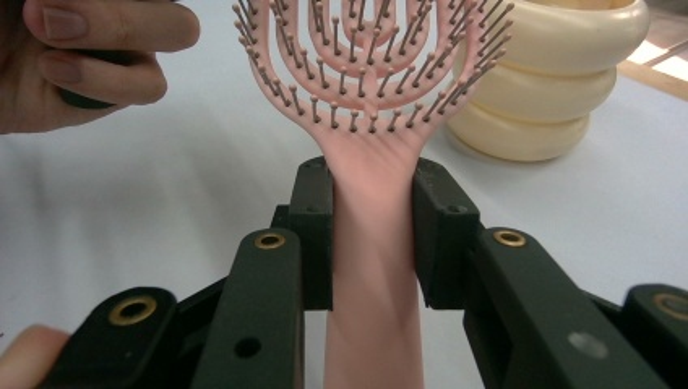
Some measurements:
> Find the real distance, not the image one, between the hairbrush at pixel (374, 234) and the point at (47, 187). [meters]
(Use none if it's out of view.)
0.245 m
